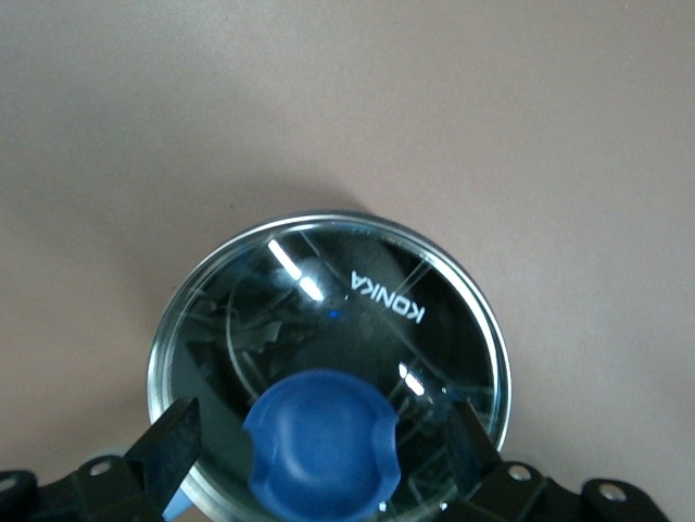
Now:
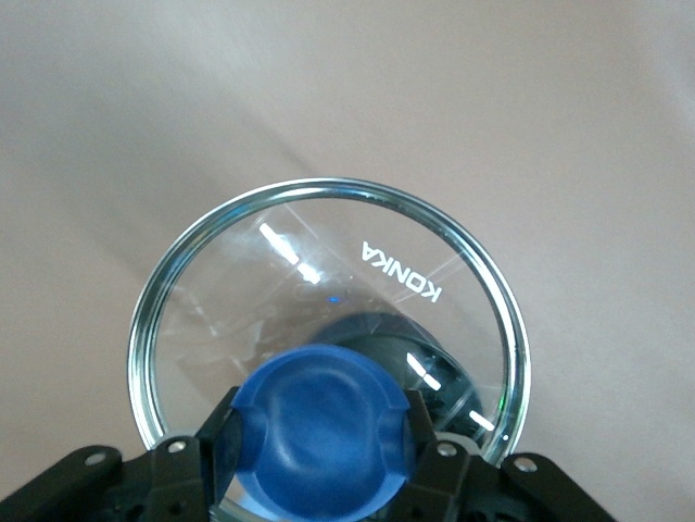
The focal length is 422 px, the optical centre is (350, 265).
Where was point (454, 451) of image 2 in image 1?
on the gripper
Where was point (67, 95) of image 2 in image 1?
out of view
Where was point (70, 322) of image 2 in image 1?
out of view
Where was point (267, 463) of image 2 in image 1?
moved
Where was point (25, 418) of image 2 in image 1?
out of view
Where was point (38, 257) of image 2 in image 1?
out of view
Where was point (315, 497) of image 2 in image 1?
moved
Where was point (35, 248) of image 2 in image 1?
out of view
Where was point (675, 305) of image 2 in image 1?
out of view
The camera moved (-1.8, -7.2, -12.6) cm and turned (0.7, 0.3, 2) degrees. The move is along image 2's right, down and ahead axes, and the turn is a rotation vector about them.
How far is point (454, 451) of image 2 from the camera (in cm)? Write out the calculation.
Same point in image 1: it moves with the camera, so can't triangulate
Depth ≈ 11.3 cm
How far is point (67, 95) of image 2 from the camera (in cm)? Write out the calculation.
Same point in image 1: out of view, so can't triangulate
Depth ≈ 37.0 cm
